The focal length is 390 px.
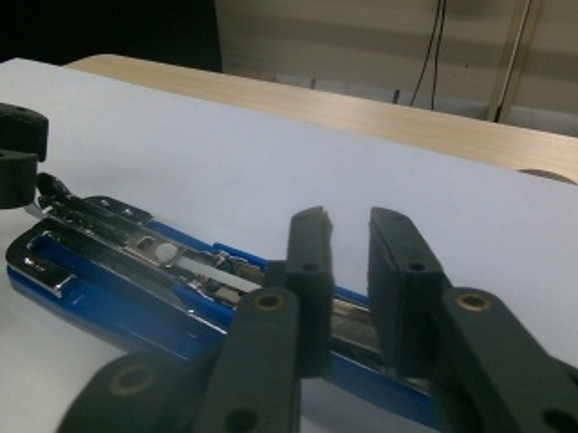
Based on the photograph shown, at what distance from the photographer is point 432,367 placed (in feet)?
0.237

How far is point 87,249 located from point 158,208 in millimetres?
62

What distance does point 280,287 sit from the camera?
3.07 inches

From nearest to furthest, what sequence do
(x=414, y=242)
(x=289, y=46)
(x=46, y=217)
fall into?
(x=414, y=242)
(x=46, y=217)
(x=289, y=46)

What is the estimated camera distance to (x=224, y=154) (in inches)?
10.29

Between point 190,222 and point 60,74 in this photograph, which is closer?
point 190,222

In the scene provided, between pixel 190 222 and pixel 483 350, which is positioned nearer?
pixel 483 350

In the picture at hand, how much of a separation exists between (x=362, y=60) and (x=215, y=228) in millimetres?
1266

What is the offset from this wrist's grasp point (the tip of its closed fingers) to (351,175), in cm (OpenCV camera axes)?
(2.2, -3.0, 11.9)

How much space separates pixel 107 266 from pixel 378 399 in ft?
0.378

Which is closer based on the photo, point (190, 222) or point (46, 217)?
point (46, 217)

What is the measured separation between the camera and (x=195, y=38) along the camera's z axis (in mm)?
1124

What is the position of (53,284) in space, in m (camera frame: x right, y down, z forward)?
(-0.095, 0.027, 0.164)

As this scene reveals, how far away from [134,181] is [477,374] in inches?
9.16

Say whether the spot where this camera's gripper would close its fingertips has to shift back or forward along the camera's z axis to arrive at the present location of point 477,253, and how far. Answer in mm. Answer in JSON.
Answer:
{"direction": "forward", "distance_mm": 64}

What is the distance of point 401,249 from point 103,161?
9.57 inches

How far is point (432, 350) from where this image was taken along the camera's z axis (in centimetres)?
7.2

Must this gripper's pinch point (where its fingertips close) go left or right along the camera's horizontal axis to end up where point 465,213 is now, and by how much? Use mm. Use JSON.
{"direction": "right", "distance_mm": 75}

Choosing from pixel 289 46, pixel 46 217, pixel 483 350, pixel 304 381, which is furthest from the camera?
pixel 289 46

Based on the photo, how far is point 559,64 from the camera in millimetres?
1067

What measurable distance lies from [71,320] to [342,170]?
0.514 ft

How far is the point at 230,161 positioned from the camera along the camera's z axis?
25.4 centimetres

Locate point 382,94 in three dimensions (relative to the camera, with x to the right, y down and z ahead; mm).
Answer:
(352, -459, 1457)

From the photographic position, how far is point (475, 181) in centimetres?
21.7

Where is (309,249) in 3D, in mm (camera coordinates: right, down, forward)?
(5, 7, 85)

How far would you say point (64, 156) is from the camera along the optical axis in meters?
0.277

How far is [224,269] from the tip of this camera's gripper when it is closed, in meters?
0.048
